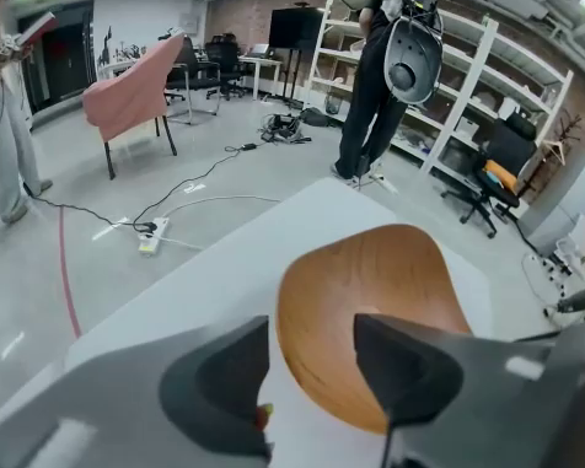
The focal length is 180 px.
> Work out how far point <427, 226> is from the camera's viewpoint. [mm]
roughly 1108 millimetres
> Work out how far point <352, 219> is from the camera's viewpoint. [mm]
roughly 362 millimetres
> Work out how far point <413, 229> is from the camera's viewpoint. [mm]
roughly 221 millimetres
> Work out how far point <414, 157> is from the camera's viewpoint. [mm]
roughly 2092 millimetres
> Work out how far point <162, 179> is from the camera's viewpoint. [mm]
roughly 1021 millimetres
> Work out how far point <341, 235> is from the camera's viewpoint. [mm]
roughly 328 millimetres
